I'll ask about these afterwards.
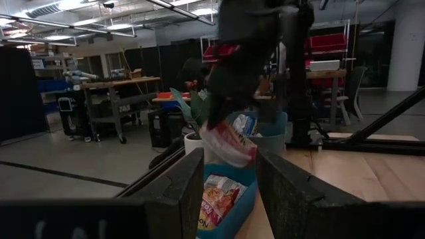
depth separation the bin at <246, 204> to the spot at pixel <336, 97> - 2.28 meters
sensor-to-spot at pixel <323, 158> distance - 0.63 meters
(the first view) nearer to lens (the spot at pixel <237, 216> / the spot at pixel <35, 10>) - The spot at pixel <237, 216>
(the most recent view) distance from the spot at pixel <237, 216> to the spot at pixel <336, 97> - 2.79 meters
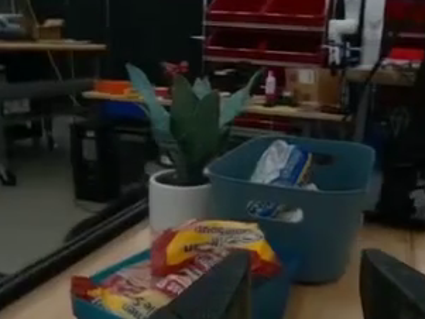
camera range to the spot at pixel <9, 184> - 3.86 meters
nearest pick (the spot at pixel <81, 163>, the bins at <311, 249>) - The bins at <311, 249>
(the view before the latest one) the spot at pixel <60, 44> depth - 5.56 meters
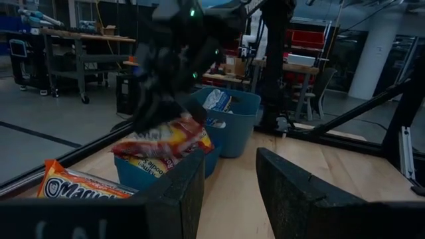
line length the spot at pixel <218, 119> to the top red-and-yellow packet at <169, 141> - 0.17 meters
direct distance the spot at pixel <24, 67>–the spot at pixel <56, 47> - 0.65 meters
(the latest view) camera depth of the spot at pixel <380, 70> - 4.86 meters
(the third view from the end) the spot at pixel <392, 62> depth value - 4.74 meters
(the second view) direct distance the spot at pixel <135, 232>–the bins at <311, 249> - 0.28 meters
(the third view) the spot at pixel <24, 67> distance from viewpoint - 3.60 meters
